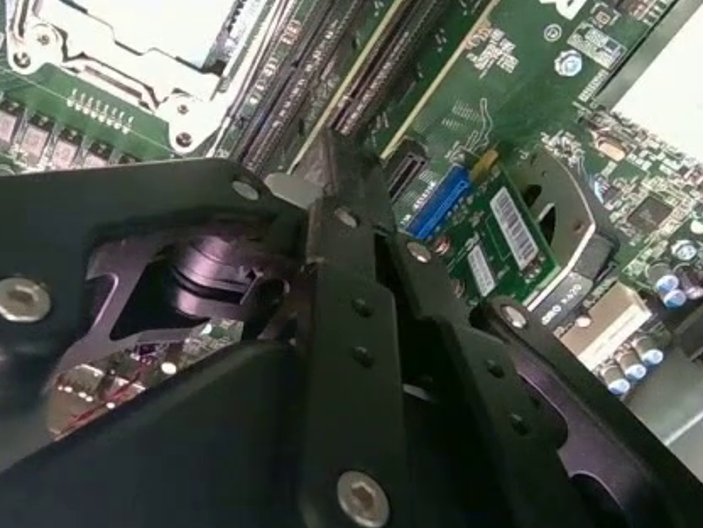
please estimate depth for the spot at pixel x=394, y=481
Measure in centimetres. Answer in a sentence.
The range from the camera to the spot at pixel x=394, y=481 is 7.2 centimeters.
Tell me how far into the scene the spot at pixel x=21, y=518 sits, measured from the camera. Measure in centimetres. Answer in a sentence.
Looking through the camera, the spot at pixel x=21, y=518 is about 5.6 centimeters away.
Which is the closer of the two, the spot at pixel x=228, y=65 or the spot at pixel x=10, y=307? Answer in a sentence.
Of the two, the spot at pixel x=228, y=65 and the spot at pixel x=10, y=307, the one nearest the camera is the spot at pixel x=10, y=307.
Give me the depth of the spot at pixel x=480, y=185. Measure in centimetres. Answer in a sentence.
The spot at pixel x=480, y=185 lies at roughly 21.3 centimeters from the camera.
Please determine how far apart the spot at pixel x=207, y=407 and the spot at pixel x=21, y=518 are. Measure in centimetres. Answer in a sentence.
The direct distance between the spot at pixel x=207, y=407 and the spot at pixel x=21, y=518 works out to 2.4 centimeters.
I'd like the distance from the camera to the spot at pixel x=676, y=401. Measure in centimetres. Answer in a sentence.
The distance between the camera and the spot at pixel x=676, y=401 comes out to 27.3 centimeters.
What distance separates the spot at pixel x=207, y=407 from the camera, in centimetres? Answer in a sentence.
Measured from the camera, the spot at pixel x=207, y=407 is 7.6 centimeters away.
